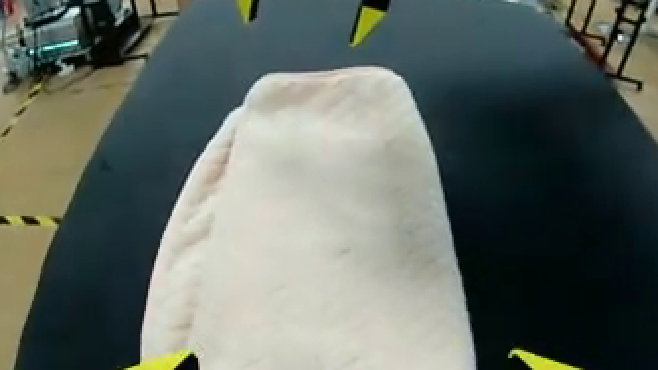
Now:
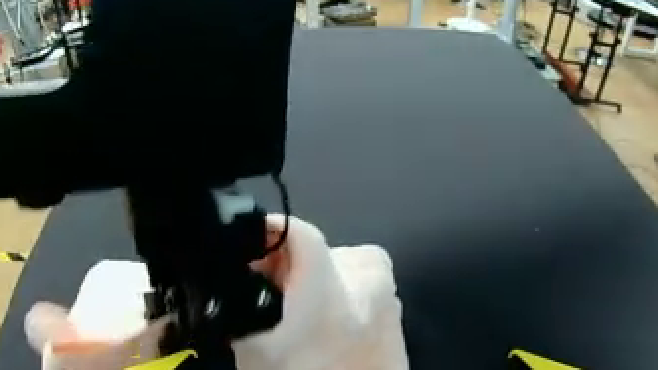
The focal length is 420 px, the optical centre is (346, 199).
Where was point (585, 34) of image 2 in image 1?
[610, 9]
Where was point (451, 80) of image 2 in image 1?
[490, 51]
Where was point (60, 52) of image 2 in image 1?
[75, 11]
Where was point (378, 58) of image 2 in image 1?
[416, 24]
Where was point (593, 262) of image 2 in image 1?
[631, 245]
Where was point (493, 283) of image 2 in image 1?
[539, 262]
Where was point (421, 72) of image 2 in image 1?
[461, 41]
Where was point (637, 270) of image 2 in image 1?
out of view
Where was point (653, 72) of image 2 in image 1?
out of view
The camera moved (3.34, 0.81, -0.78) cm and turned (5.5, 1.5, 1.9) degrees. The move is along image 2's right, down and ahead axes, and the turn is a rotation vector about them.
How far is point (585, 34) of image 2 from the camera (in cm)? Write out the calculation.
Same point in image 1: (610, 9)
Lens distortion: too large to triangulate
Depth ≈ 287.8 cm
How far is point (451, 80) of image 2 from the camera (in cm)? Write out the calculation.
Same point in image 1: (490, 51)
Lens distortion: too large to triangulate
Depth ≈ 59.2 cm
